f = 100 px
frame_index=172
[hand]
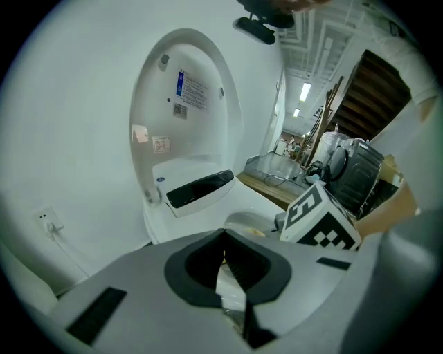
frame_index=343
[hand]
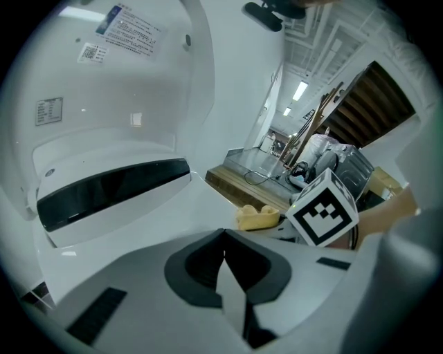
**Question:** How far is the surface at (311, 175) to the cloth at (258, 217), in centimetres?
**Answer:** Roughly 185.9 cm in a straight line.

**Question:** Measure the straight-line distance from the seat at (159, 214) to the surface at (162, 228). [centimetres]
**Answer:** roughly 2.6 cm

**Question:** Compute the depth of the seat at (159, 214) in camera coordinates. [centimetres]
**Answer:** Roughly 17.1 cm from the viewpoint.

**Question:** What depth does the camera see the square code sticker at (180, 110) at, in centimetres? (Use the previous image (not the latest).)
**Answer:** It's 25.8 cm away.

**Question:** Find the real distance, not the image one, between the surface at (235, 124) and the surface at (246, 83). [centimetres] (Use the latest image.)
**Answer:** It's about 40.7 cm.

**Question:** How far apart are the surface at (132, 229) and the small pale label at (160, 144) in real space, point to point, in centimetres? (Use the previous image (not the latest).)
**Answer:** I'd say 41.6 cm.

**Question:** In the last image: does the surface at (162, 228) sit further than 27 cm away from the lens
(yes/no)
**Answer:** no

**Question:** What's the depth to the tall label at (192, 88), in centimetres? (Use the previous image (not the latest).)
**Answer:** I'd say 26.7 cm.

